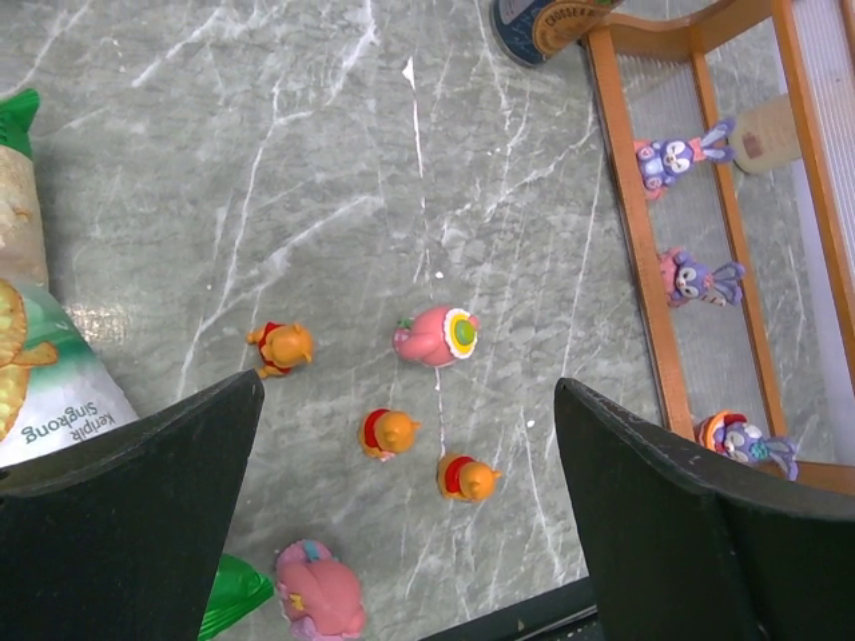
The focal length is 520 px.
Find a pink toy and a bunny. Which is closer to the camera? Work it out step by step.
Pink toy: pixel (318, 590), depth ≈ 27.4 cm
Bunny: pixel (663, 159), depth ≈ 49.9 cm
Compare the depths: 27.4 < 49.9
Closer to the camera: pink toy
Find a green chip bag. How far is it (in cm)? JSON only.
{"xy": [238, 590], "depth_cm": 24.7}
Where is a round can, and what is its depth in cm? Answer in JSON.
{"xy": [532, 30], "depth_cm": 43.1}
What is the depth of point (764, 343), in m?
0.598
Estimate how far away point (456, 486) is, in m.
0.354
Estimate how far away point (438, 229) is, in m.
0.403
